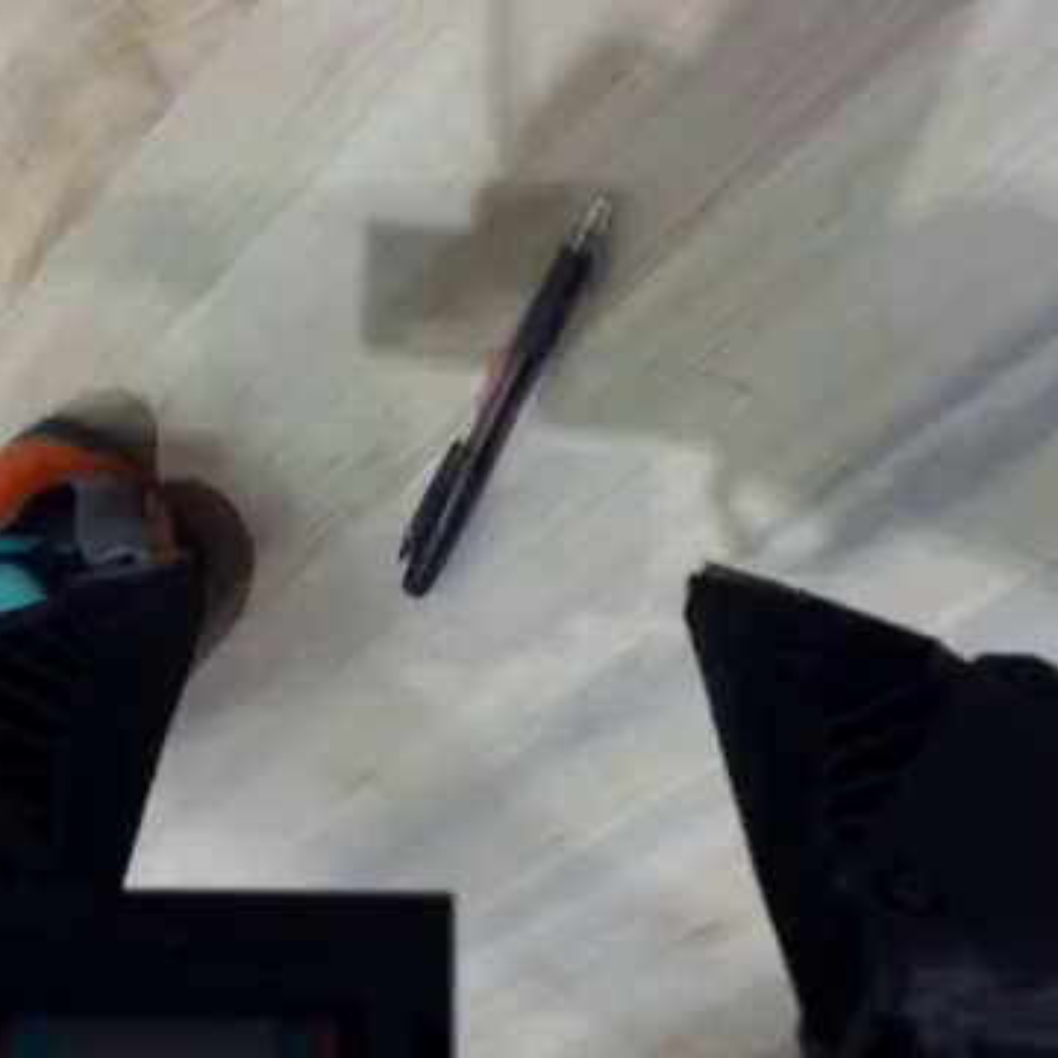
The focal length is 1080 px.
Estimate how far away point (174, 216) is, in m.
0.343
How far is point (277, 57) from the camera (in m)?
0.318
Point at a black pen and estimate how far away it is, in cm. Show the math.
Pixel: (506, 395)
Edge pixels: (403, 588), (604, 199)
Size in the image = √((604 − 403)² + (588 − 199)²) = 438 px
Real size ≈ 14.1 cm
Depth = focal length × real size ÷ size in the image = 1080 × 14.1 ÷ 438 = 34.8 cm
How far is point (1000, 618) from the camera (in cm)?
33.3
